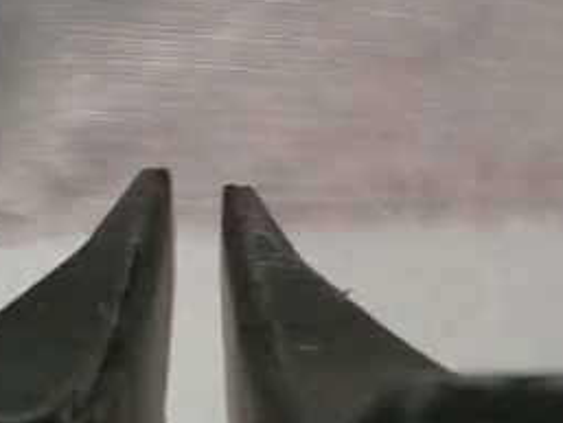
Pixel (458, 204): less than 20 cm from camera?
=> No.
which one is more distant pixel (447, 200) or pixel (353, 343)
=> pixel (447, 200)
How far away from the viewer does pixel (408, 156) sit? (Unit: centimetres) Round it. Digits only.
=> 22
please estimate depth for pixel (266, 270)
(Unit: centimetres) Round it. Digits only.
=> 10
